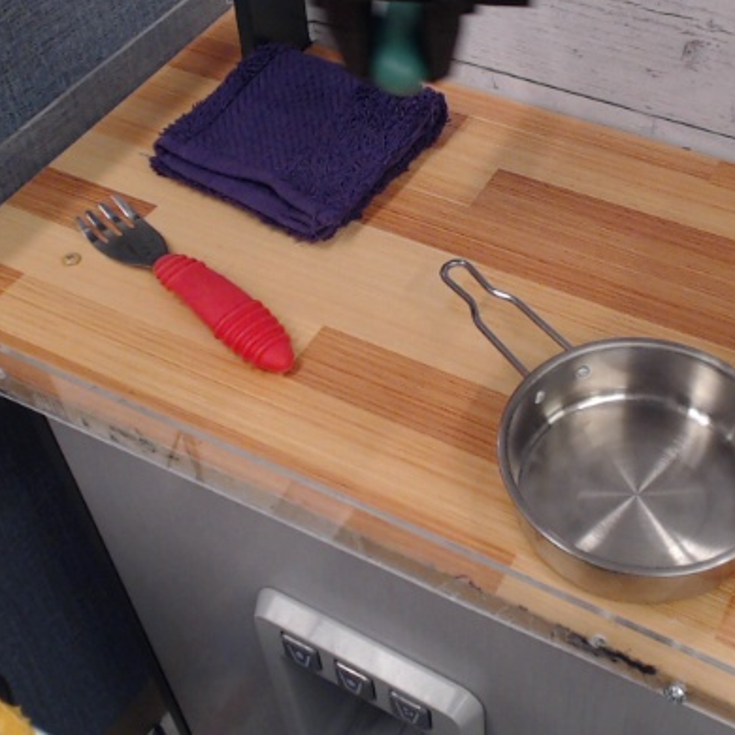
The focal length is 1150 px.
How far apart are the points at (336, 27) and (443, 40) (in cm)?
4.1
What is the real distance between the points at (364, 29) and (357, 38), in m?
0.016
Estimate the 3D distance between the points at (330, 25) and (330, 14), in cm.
0.6
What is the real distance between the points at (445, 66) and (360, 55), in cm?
3.3
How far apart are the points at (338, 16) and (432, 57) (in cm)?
4.1
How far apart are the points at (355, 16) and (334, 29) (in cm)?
1.1
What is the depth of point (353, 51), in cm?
44.4
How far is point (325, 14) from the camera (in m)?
0.425
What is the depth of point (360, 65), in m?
0.451
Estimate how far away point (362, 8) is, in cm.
44.3
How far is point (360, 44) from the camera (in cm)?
44.1
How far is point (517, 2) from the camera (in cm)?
42.8
